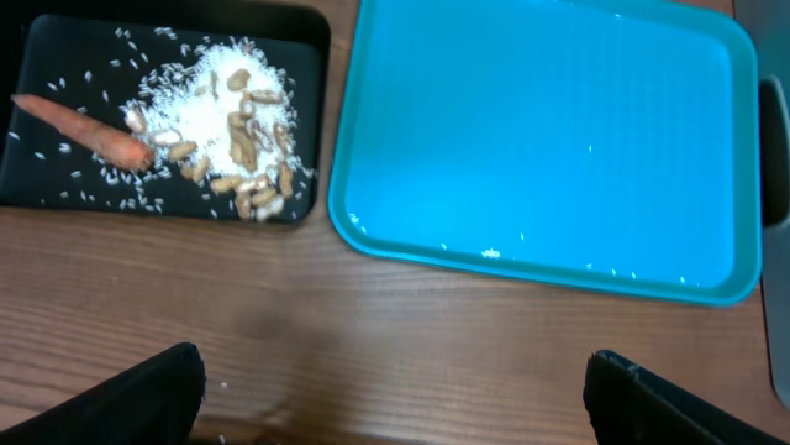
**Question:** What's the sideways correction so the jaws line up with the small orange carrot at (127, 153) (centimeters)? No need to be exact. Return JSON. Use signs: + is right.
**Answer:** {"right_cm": -21}

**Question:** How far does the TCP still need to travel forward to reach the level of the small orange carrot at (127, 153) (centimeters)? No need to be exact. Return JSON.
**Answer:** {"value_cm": 23}

